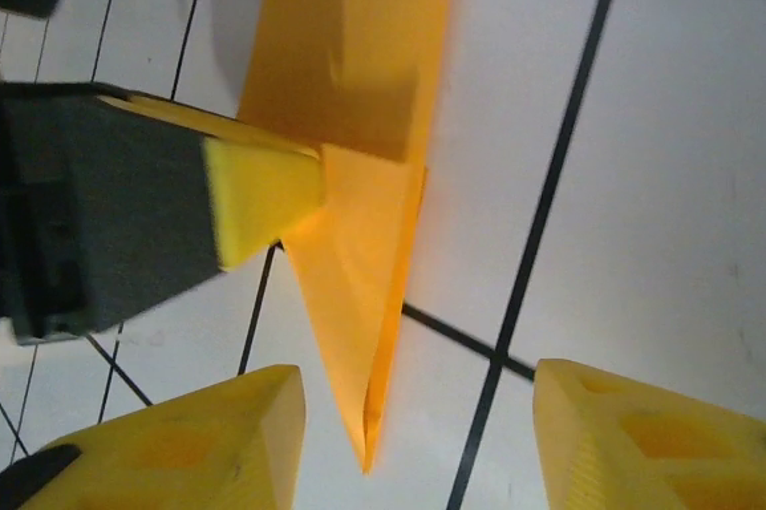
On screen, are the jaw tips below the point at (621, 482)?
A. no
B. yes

A

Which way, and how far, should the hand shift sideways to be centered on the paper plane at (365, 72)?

left by 15 millimetres

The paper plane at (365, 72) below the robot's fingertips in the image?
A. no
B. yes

A

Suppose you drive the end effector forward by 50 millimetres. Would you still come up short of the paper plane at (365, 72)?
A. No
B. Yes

B

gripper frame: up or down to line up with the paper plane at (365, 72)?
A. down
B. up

B

